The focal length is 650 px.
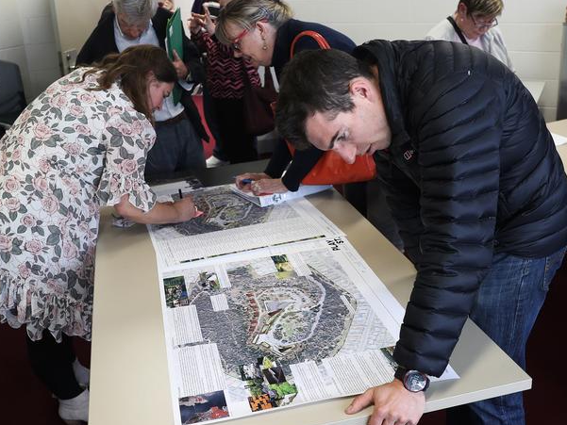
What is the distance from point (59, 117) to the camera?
1725mm

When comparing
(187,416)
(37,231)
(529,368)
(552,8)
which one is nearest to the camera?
(187,416)

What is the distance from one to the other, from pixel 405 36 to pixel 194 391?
3687mm

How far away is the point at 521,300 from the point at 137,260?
927 mm

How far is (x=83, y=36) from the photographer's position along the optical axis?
407 cm

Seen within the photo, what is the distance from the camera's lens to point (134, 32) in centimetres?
274

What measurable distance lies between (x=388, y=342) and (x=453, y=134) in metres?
0.42

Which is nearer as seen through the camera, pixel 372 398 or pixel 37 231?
pixel 372 398

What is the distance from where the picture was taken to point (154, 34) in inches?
112

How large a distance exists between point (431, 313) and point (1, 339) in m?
2.29

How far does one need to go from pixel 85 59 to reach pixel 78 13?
4.72 ft

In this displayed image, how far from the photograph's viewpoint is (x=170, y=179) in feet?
7.46

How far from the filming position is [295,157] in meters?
1.85

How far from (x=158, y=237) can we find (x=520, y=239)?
3.14 feet

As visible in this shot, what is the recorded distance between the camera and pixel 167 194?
209 centimetres

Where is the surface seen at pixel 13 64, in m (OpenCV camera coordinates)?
(-1.62, -0.89, 3.91)

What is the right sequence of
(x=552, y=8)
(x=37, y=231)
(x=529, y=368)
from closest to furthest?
(x=37, y=231), (x=529, y=368), (x=552, y=8)

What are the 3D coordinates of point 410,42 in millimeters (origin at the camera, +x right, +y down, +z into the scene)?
(242, -322, 1222)

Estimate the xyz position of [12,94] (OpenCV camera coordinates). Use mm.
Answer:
(-1631, -710, 3911)

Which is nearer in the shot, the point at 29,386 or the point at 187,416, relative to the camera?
the point at 187,416

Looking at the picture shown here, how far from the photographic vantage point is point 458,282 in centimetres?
110

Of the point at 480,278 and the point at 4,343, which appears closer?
the point at 480,278

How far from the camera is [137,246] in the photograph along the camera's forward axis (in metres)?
1.74
